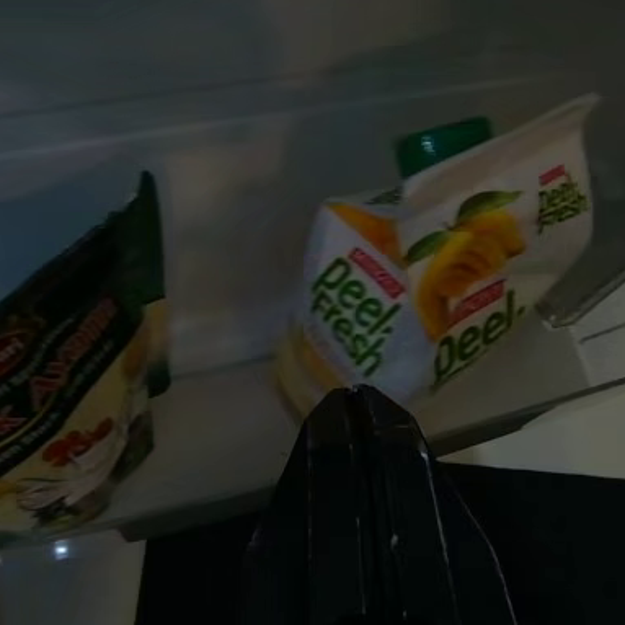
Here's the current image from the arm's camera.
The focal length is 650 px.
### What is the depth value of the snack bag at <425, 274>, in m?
Roughly 0.19 m

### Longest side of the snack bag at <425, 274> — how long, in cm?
Roughly 12 cm

